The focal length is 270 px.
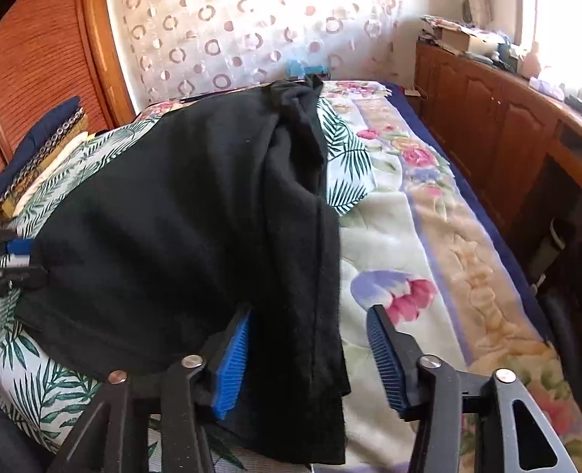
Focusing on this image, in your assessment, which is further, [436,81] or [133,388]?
[436,81]

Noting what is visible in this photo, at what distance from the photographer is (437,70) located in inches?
53.41

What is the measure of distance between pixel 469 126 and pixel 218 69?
5.994 feet

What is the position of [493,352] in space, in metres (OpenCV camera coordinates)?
(0.343, 0.196, 0.342)

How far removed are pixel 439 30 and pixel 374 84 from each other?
2.289 feet

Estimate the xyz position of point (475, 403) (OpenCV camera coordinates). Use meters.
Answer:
(0.056, 0.051, 0.058)

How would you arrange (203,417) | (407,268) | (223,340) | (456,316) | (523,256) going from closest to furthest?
(203,417) < (223,340) < (456,316) < (407,268) < (523,256)

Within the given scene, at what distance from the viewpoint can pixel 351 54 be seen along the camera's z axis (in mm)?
1679

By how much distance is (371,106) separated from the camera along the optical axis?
1.049 metres

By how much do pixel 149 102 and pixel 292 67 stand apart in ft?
4.247

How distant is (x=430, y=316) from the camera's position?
40.3cm

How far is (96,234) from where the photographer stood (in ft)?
0.478

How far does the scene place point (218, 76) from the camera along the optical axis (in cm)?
187.3

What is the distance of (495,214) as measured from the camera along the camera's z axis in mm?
1066

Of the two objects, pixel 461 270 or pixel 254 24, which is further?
pixel 254 24

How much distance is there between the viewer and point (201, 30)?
5.179ft

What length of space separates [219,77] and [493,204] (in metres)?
2.093

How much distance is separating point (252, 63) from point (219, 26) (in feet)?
1.415

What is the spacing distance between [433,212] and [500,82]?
3.082 feet

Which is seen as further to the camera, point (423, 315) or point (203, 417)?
point (423, 315)

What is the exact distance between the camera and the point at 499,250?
470mm

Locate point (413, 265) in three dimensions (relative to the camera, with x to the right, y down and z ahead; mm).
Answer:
(229, 53, 477)

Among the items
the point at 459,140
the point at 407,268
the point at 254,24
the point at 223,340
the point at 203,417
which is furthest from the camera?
the point at 254,24
